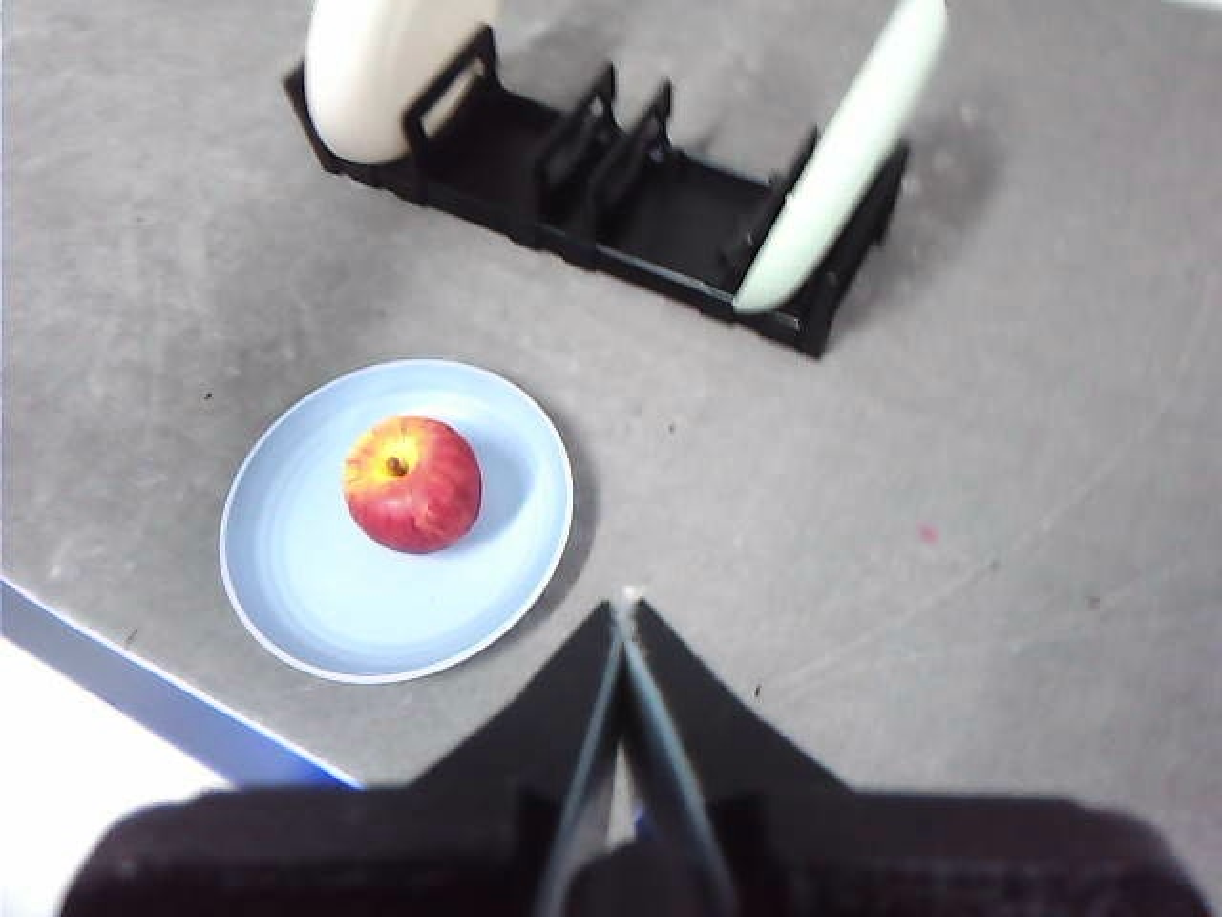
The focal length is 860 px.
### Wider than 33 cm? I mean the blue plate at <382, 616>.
No

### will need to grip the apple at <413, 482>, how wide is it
Probably around 7 cm.

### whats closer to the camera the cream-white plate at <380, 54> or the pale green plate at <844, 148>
That's the pale green plate.

